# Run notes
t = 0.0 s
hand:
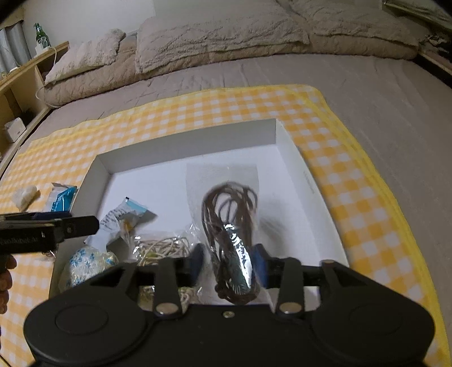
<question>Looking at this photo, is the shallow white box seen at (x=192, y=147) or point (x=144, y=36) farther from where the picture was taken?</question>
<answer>point (x=144, y=36)</answer>
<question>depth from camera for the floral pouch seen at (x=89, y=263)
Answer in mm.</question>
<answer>approximately 192 millimeters</answer>
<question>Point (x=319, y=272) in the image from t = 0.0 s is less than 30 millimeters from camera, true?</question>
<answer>nope</answer>
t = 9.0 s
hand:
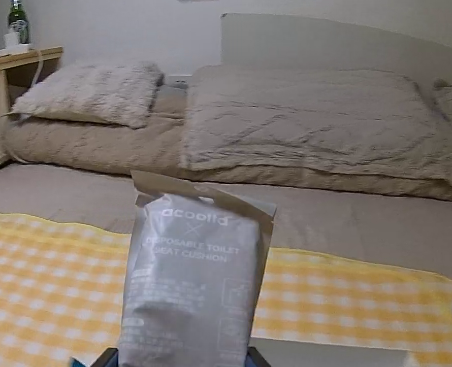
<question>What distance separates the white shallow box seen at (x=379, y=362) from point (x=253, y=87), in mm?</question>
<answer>approximately 791 millimeters</answer>
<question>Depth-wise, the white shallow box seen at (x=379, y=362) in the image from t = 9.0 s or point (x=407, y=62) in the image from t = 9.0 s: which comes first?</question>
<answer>the white shallow box seen at (x=379, y=362) in the image from t = 9.0 s</answer>
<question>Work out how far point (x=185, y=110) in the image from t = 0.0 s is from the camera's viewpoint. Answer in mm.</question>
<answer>approximately 446 millimeters</answer>
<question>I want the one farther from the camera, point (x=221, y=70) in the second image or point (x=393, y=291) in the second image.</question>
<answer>point (x=221, y=70) in the second image</answer>
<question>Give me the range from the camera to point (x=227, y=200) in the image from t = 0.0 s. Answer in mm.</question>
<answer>approximately 147 millimeters</answer>
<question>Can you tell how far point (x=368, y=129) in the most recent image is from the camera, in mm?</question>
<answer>approximately 889 millimeters</answer>
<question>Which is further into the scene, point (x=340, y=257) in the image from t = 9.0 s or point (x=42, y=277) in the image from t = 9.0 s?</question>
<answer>point (x=340, y=257) in the image from t = 9.0 s</answer>
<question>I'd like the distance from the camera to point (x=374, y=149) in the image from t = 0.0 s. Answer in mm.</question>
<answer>approximately 310 millimeters</answer>
